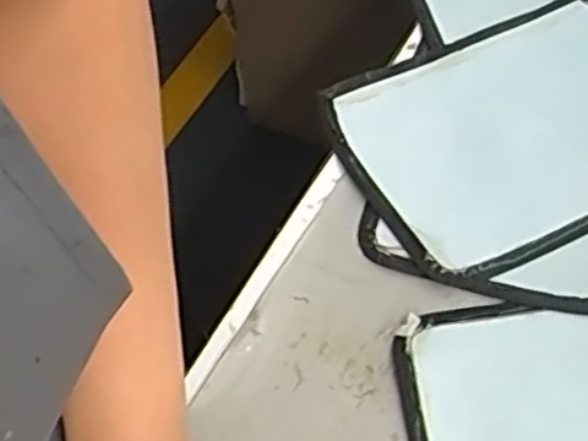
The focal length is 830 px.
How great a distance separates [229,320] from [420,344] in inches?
3.84

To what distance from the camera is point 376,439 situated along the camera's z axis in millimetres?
393

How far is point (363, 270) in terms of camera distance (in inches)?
17.56

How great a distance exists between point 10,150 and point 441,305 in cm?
32.0

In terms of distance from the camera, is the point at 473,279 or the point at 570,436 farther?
the point at 473,279

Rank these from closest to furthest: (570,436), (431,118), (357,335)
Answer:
(570,436) → (357,335) → (431,118)

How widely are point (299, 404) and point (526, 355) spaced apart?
114 mm

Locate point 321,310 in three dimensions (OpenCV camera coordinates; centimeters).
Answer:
(1.4, 4.7, 43.1)

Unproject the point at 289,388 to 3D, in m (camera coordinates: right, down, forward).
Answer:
(-0.002, 0.082, 0.407)

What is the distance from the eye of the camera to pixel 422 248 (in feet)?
1.46

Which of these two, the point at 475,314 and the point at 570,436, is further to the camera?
the point at 475,314

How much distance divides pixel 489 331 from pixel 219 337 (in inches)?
5.37

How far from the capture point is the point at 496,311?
426mm

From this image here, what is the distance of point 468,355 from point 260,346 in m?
0.10

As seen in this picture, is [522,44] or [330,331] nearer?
[330,331]

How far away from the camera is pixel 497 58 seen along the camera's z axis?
0.52m

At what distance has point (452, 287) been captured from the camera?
435mm

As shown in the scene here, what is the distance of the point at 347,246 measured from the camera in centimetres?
45.4

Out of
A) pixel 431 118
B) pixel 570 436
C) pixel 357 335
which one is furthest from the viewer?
pixel 431 118

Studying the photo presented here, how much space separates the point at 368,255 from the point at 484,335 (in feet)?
0.25

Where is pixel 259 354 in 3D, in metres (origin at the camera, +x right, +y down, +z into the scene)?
(-0.017, 0.067, 0.417)

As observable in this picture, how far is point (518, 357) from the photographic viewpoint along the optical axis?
410 mm

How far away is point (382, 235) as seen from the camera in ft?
1.49
